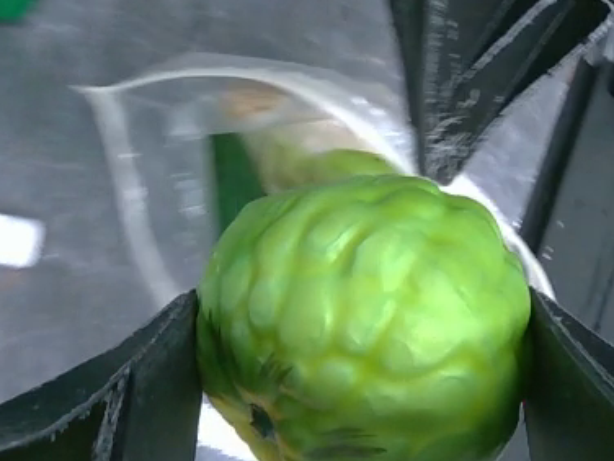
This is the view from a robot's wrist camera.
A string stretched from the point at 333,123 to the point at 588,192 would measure 30.5 centimetres.
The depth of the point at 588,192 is 45.0 centimetres.
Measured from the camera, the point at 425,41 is 18.2 centimetres away.
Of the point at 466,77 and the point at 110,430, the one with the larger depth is the point at 466,77.
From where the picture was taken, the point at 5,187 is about 41.7 centimetres away.
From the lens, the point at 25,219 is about 41.7 centimetres away.
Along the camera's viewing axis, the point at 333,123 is 21.7 centimetres out.
